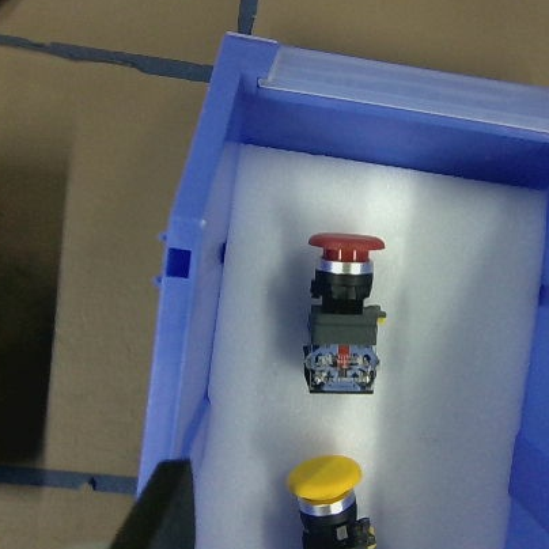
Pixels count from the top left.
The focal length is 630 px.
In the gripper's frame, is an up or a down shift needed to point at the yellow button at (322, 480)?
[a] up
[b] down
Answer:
b
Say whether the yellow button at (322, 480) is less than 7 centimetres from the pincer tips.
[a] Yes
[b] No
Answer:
b
